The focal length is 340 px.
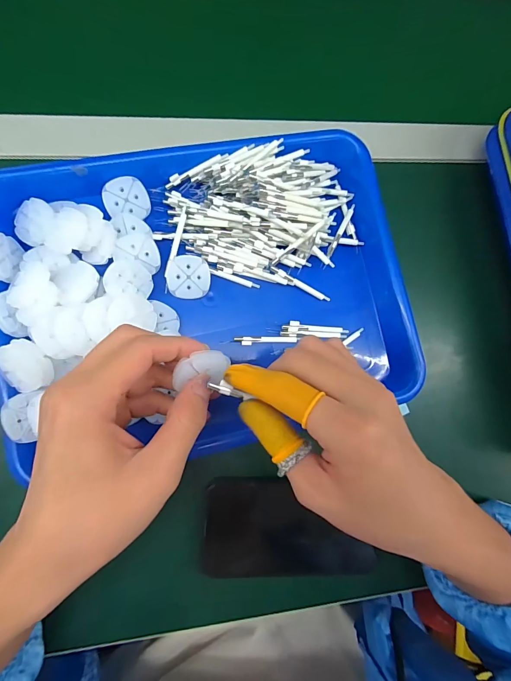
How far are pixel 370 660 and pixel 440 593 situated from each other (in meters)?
0.085

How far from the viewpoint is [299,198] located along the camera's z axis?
28.6 cm

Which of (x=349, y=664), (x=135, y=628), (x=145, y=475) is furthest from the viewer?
(x=349, y=664)

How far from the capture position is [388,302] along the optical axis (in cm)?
30.6

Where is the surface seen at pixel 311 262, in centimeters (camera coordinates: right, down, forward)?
(5.1, -7.0, 30.8)

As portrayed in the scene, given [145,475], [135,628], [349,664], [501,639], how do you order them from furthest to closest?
[349,664], [135,628], [501,639], [145,475]

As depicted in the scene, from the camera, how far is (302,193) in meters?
0.290

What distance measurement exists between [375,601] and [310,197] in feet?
1.213

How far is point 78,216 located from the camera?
9.97 inches

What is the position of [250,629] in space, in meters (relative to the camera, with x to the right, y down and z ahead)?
(-0.005, 0.278, 0.326)

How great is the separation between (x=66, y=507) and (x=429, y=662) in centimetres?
31.2

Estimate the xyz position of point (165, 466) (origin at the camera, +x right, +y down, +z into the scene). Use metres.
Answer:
(-0.047, 0.066, 0.178)

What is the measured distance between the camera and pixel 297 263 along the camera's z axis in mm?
301

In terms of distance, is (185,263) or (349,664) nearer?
(185,263)

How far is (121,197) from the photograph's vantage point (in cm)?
27.8

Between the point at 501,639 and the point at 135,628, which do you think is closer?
the point at 501,639

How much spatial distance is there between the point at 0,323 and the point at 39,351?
0.143 ft

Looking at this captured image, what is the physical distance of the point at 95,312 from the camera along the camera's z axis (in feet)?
0.772

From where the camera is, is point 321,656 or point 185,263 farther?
point 321,656

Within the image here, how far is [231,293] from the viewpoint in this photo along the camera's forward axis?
0.975 feet

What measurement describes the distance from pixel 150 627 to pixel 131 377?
22.8cm

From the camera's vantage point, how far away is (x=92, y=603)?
0.260 metres
